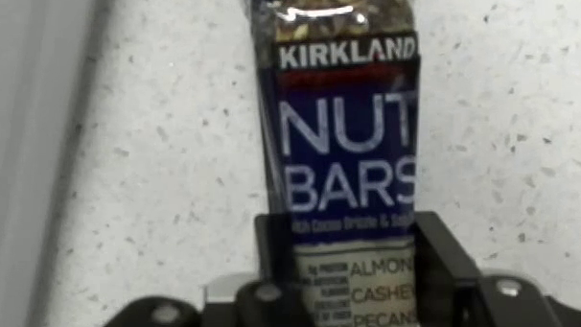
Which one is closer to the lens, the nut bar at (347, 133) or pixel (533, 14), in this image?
It looks like the nut bar at (347, 133) is nearer.
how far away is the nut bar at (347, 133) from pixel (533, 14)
~3.8 inches
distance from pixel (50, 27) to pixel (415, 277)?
It comes to 4.5 inches.
